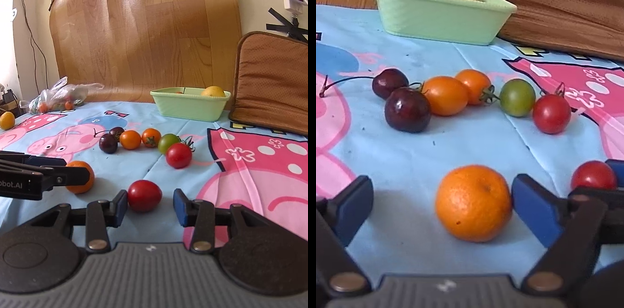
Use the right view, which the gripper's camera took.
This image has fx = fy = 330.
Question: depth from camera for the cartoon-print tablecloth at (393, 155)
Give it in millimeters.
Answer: The estimated depth of the cartoon-print tablecloth at (393, 155) from the camera is 193 millimeters.

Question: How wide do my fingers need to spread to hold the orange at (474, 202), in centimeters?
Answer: The width across the orange at (474, 202) works out to 3.5 centimeters.

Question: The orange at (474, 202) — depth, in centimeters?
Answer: The range from the camera to the orange at (474, 202) is 14.0 centimeters.

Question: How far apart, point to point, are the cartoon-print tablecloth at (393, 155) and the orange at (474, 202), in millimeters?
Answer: The Euclidean distance from the cartoon-print tablecloth at (393, 155) to the orange at (474, 202) measures 70 millimeters.

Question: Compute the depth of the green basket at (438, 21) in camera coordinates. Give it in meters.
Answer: The green basket at (438, 21) is at a depth of 0.360 meters.

